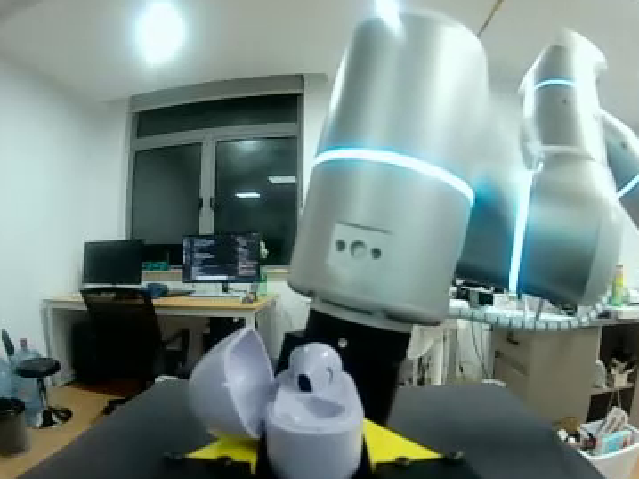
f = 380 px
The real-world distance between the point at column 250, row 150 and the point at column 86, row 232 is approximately 5.2 feet.
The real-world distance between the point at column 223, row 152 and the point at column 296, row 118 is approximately 2.3 feet.
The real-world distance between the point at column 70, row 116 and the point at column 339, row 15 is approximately 7.3 feet.
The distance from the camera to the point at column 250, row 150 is 10.3 feet.
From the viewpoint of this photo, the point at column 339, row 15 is 7.0 feet away.
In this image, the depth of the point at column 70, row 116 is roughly 8.2 feet.
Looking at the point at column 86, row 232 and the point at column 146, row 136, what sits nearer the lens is the point at column 86, row 232.
